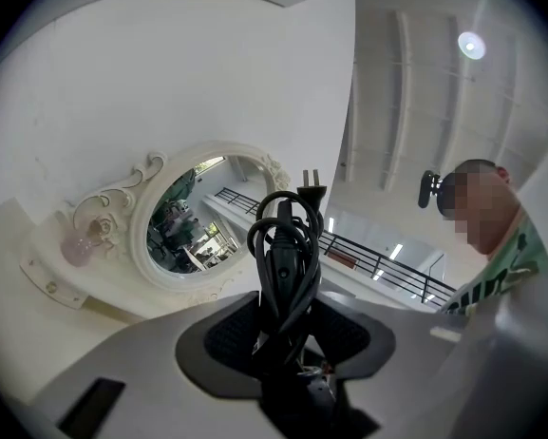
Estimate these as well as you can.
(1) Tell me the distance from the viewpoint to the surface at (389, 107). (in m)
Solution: It's 2.76m away.
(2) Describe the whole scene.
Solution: A bundled black cord with a two-pronged plug stands up between the dark gripper jaws in the middle of the view. Behind it are a rounded mirror in a decorative pale frame and a dark railing. At the right is a person in a green and white patterned top with a dark device on their head, and a bright round light shines on the ceiling.
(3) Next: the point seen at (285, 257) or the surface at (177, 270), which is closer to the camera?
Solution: the point seen at (285, 257)
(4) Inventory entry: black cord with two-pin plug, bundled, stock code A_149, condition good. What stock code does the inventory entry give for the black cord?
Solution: The stock code given for the black cord is A_149.
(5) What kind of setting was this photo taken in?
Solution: It is an indoor space with white walls, a high pale ceiling and an upper level with a dark railing.
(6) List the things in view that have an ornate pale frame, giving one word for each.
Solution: Mirror
